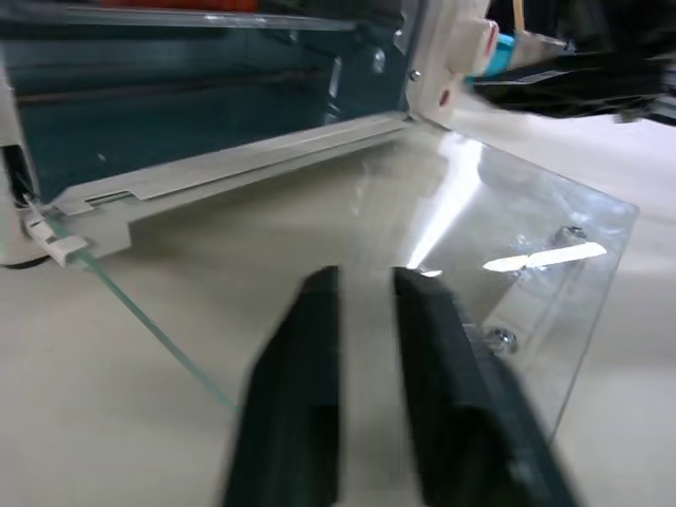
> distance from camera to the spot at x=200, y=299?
16.6 cm
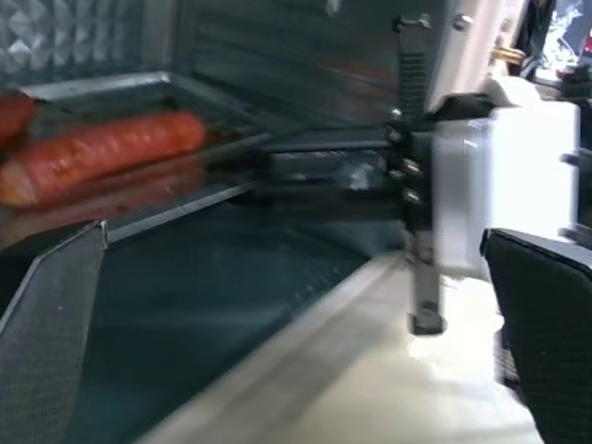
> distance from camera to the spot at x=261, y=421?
22.6 cm
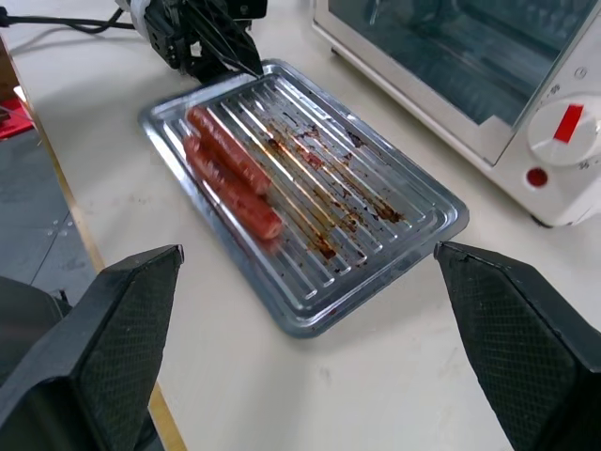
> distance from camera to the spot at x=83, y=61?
39.8 cm
